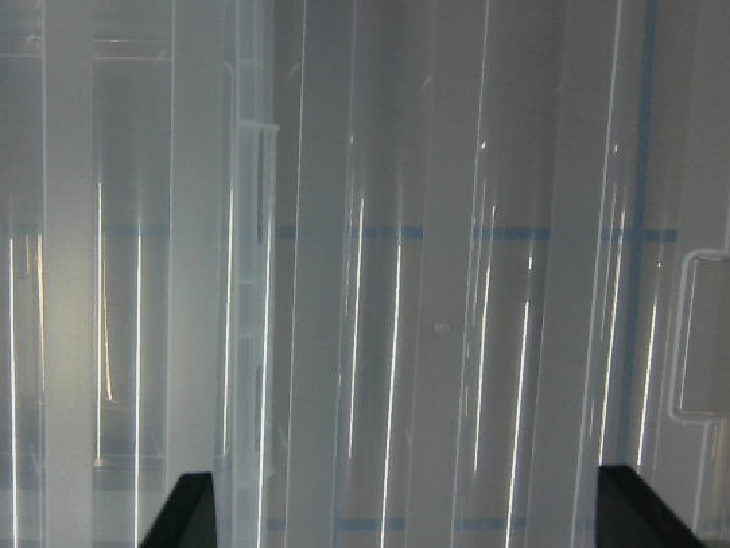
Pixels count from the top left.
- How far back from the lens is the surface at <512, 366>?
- Approx. 34.6 cm.
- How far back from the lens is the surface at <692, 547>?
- Approx. 11.3 cm.
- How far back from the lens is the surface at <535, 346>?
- Approx. 34.4 cm.
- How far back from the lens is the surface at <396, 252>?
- Approx. 33.6 cm.
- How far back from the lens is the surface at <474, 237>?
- Approx. 33.6 cm.
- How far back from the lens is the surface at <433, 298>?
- Approx. 34.0 cm.
